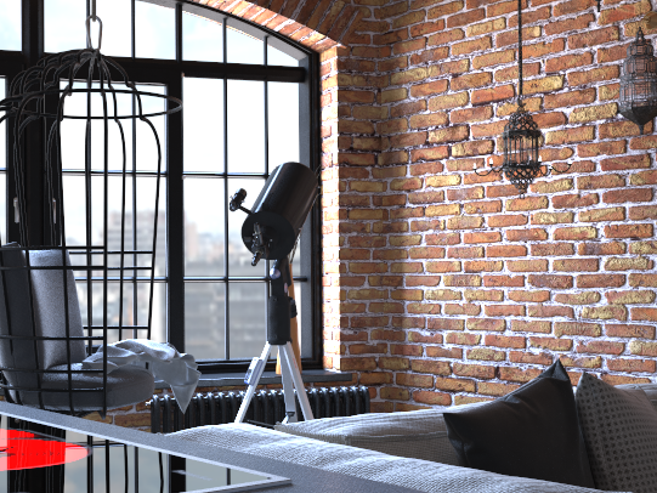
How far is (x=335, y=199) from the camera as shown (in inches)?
209

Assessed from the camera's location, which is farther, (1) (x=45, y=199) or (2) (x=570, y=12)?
(1) (x=45, y=199)

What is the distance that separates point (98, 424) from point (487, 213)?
3.91m

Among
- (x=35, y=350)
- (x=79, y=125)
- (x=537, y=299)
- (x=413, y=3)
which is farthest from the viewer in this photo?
(x=79, y=125)

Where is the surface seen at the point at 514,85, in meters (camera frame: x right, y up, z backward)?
(0.80, 0.70, -4.81)

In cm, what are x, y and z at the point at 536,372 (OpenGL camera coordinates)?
(88, -54, -470)

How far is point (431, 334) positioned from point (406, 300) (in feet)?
0.74

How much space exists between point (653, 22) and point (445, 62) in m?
1.07

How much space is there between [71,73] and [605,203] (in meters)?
2.30

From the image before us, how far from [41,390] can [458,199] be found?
2470mm

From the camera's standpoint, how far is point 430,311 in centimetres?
515

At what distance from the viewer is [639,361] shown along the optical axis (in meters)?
4.34

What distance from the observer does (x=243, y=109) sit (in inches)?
1691

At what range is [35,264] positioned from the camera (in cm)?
336

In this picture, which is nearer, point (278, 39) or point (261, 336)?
point (278, 39)

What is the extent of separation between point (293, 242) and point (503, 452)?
190 cm

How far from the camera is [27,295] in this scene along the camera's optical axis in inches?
126

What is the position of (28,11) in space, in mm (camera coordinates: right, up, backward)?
(-1403, 1103, -4941)

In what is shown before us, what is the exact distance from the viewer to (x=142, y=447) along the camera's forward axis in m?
0.96

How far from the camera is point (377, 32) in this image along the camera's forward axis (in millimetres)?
5411

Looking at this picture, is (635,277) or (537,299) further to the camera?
(537,299)

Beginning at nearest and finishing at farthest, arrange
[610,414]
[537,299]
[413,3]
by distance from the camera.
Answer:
[610,414] < [537,299] < [413,3]

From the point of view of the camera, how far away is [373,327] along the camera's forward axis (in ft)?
17.6
